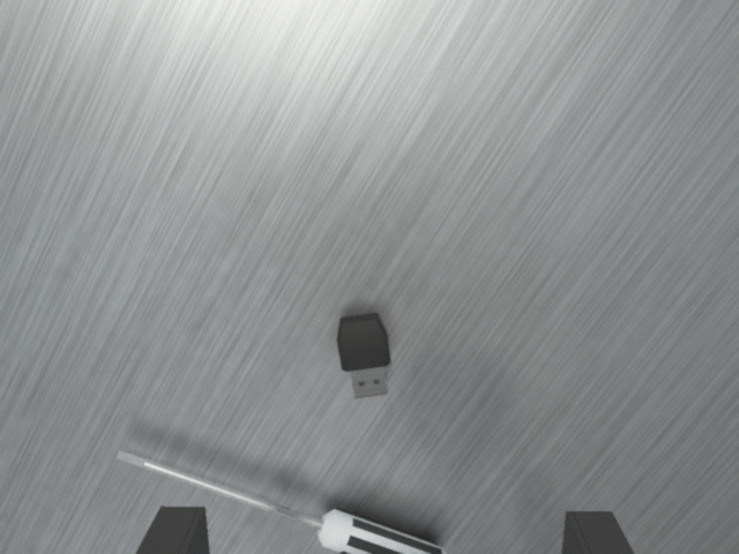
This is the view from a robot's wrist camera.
Please tell me the depth of the screwdriver at [329, 526] as seen from the camera. Report lengths in centimetres.
23.1 centimetres
How far away from the viewer does the surface at [4, 551] sit? Report lengths in centimetres.
24.5 centimetres
Can you tell if the plug at [364, 353] is more than 50 centimetres away from the camera?
No
How far do you reckon the plug at [364, 353] is from the screwdriver at [329, 526]? Report lengths in centimetres.
7.0 centimetres
How far do you reckon the surface at [125, 401] is from the surface at [691, 461]? Report lengths in centimetres.
21.3 centimetres
Which is more close to camera, the surface at [710, 91] or the surface at [125, 401]?
The surface at [710, 91]
So how far away from us is the surface at [564, 316] in this picture? Report lengths in centimetres.
21.9 centimetres
In this photo, does the surface at [310, 440] lie less than 10 centimetres from the point the shot was taken from?
No
